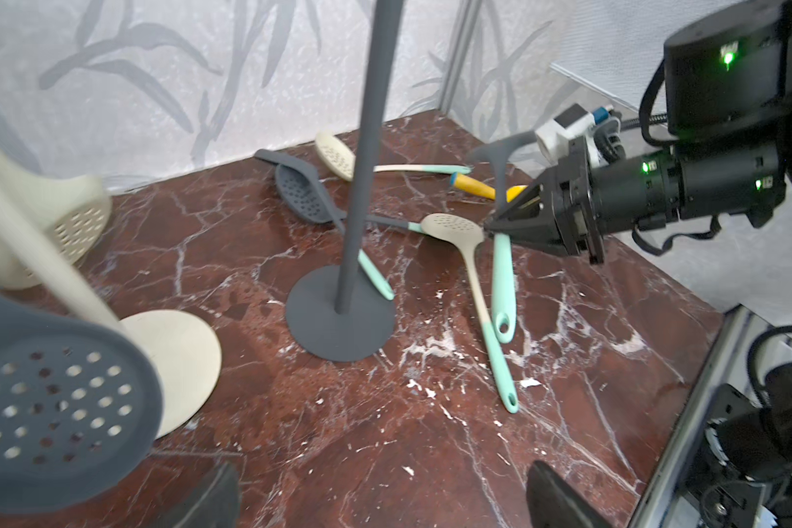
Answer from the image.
The teal handle @ column 503, row 283: how far in front of the fingers, along the direction the hand points? Approximately 0.224m
Should the hand be moved left or right to match up with the teal handle @ column 503, row 283? Right
